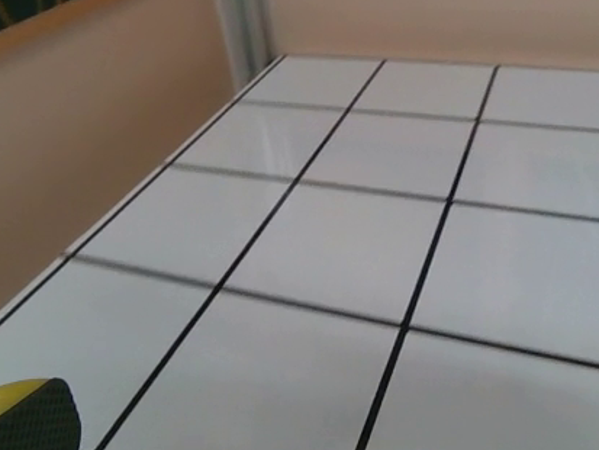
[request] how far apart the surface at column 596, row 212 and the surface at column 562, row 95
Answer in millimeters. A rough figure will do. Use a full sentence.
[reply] The straight-line distance between the surface at column 596, row 212 and the surface at column 562, row 95 is 147 mm.
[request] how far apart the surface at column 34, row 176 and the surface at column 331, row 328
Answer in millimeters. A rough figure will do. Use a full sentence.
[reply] The straight-line distance between the surface at column 34, row 176 and the surface at column 331, row 328 is 219 mm.
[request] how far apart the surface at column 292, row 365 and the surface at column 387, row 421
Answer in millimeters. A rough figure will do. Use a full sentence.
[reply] The straight-line distance between the surface at column 292, row 365 and the surface at column 387, row 421 is 50 mm.
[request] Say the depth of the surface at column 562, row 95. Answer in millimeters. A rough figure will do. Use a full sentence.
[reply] The surface at column 562, row 95 lies at roughly 415 mm from the camera.
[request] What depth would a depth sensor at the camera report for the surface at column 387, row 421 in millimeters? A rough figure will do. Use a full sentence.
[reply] The camera sees the surface at column 387, row 421 at a depth of 226 mm.
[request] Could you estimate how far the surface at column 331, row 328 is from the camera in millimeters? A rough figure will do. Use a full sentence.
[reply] Relative to the camera, the surface at column 331, row 328 sits at a depth of 269 mm.
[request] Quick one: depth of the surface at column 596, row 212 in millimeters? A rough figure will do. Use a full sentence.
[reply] The surface at column 596, row 212 appears at a camera distance of 304 mm.
